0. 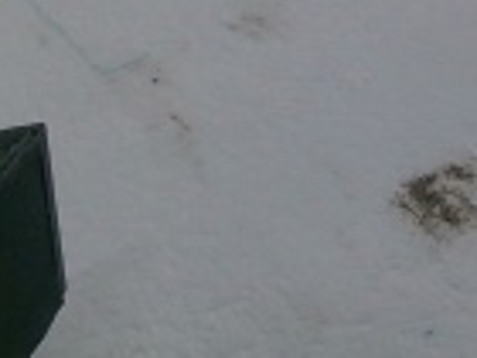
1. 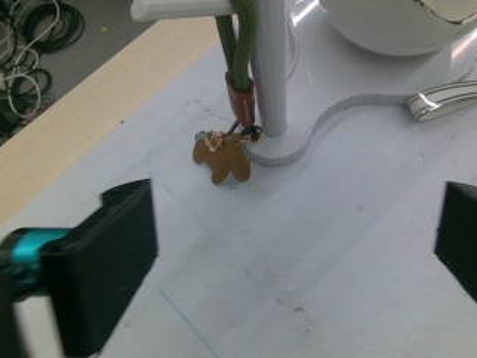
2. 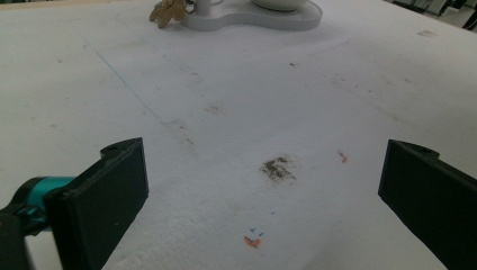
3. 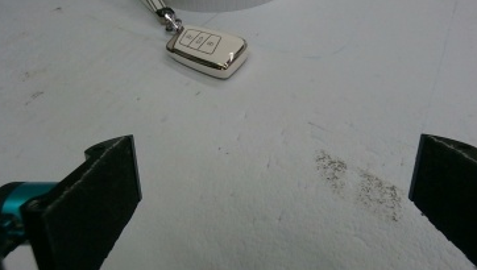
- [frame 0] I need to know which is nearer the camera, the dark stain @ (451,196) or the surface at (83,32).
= dark stain @ (451,196)
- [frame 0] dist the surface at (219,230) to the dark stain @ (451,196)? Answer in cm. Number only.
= 5.3
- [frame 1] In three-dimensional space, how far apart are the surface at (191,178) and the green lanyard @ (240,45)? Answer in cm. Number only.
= 13.3
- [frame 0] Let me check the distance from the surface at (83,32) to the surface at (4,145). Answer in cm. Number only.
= 11.5
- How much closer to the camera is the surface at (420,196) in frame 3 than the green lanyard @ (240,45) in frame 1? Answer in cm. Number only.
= 6.4
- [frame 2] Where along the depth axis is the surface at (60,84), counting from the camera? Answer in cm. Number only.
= 20.1
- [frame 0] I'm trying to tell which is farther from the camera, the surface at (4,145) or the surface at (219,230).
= surface at (219,230)
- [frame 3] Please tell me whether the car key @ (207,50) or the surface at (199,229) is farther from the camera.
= car key @ (207,50)
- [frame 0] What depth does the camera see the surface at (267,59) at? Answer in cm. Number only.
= 19.5
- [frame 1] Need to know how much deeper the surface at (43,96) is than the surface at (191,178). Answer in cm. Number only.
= 87.9
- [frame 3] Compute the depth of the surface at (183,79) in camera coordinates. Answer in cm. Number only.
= 22.3
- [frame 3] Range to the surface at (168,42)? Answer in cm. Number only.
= 23.7
